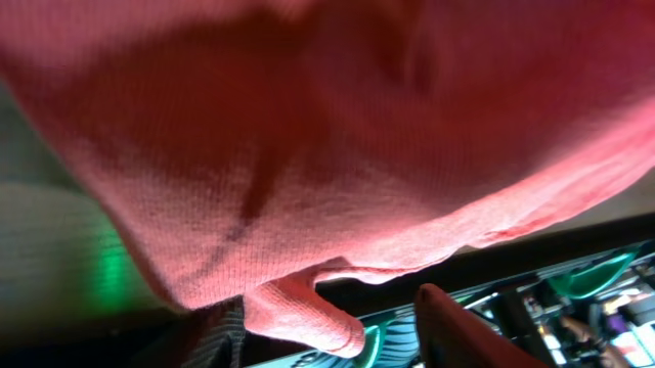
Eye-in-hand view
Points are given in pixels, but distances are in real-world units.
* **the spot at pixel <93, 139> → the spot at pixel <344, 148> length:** 39 mm
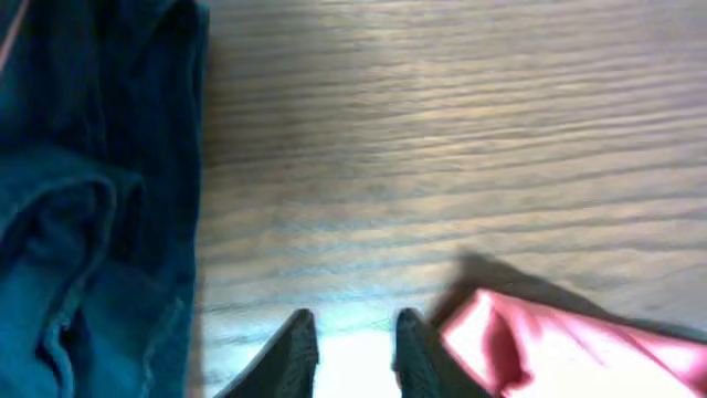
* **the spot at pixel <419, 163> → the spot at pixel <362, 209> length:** 36 mm
